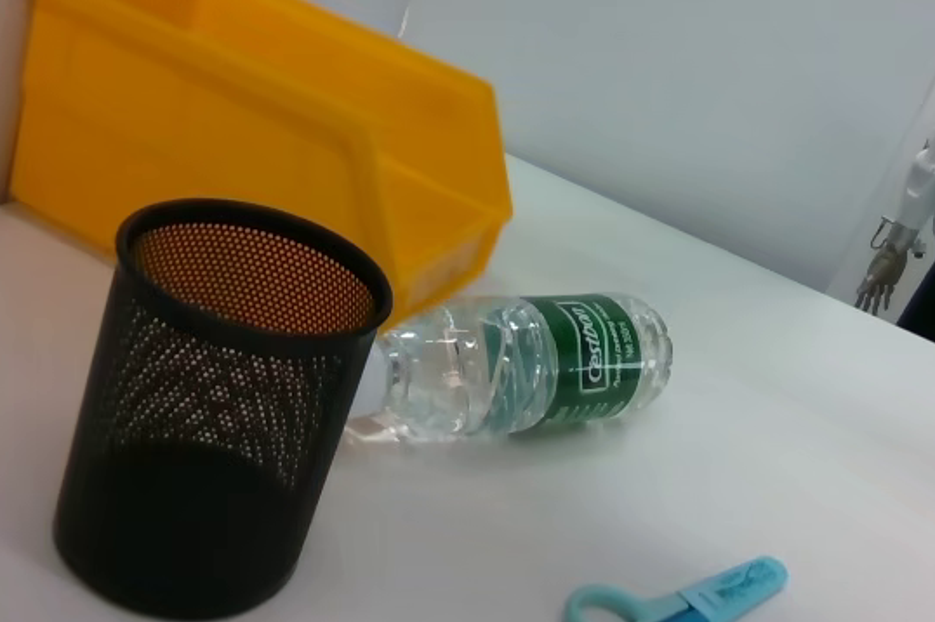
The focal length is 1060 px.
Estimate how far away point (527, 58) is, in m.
0.854
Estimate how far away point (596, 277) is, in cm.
68.4
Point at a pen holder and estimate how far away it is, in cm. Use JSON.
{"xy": [212, 426], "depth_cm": 30.1}
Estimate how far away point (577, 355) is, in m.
0.461
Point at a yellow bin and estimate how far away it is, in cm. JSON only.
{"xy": [261, 94], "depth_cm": 43.9}
